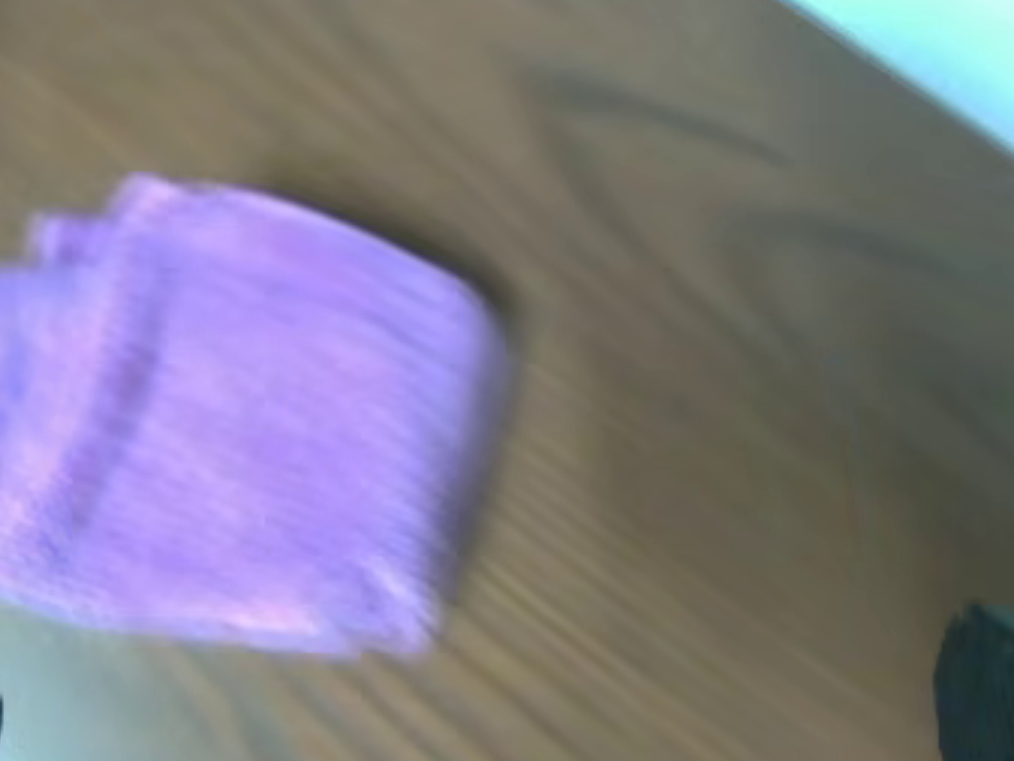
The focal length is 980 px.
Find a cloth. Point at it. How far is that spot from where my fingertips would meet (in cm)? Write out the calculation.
Where the fingertips would meet: pixel (446, 682), depth ≈ 9.5 cm
Cloth: pixel (212, 401), depth ≈ 28.2 cm
Forward = object depth - fingertip depth = 28.2 - 9.5 = 18.7 cm
Right of the fingertips ≈ -6.8 cm
Down from the fingertips ≈ -1.2 cm
Straight-line distance = sqrt(forward^2 + right^2 + down^2) = sqrt(18.7^2 + (-6.8)^2 + (-1.2)^2) = 19.9 cm
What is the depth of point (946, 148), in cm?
40.2
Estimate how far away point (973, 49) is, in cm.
39.6
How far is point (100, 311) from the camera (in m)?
0.282
